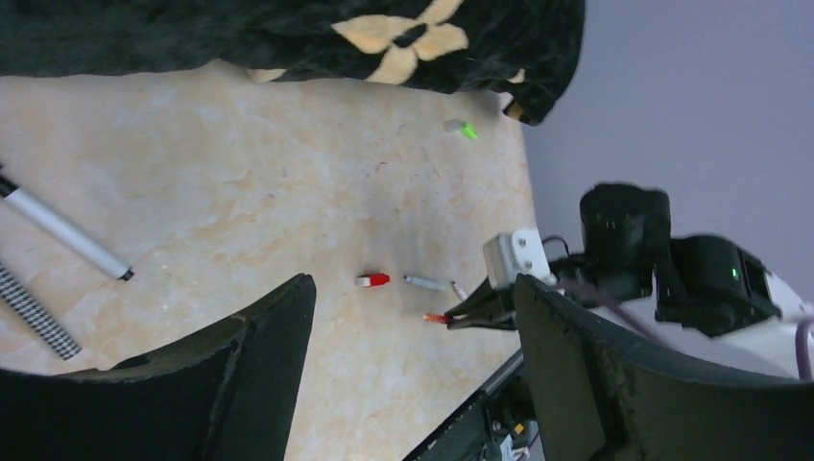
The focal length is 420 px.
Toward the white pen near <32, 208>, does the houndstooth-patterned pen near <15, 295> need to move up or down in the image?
Up
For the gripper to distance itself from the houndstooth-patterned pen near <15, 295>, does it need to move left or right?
Right
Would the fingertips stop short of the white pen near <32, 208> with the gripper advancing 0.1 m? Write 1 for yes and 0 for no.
0
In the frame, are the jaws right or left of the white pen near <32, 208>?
Right
